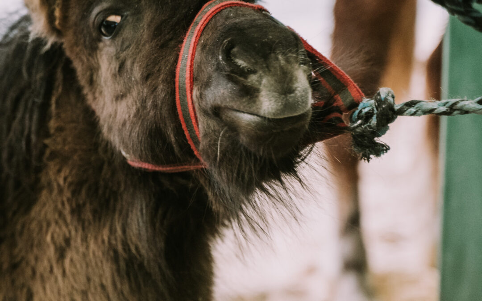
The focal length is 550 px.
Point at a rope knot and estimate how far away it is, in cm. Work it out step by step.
Position in the image: (373, 123)
Opposite edges: (361, 158), (384, 88)
Apparent size = √((384 − 361)² + (158 − 88)²) = 74 px
Real size ≈ 8.0 cm
Depth = focal length × real size ÷ apparent size = 550 × 8.0 ÷ 74 = 59.5 cm
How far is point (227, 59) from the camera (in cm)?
59.5
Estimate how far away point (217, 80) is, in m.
0.603
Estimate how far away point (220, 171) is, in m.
0.658
